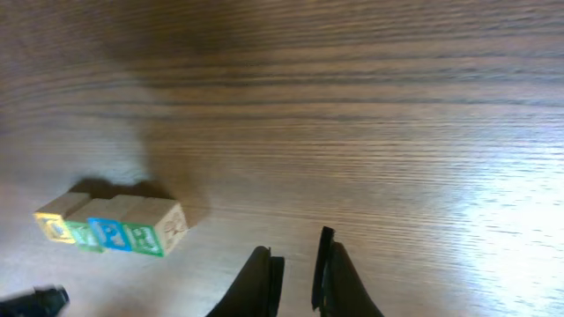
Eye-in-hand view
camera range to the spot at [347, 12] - 12.9 cm.
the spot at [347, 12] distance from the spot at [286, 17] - 2.9 cm.
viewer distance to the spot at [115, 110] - 19.5 cm.
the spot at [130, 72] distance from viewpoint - 17.7 cm.
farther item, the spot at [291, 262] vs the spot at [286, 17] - The spot at [291, 262].
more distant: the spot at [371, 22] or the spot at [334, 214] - The spot at [334, 214].
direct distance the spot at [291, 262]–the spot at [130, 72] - 17.0 cm.
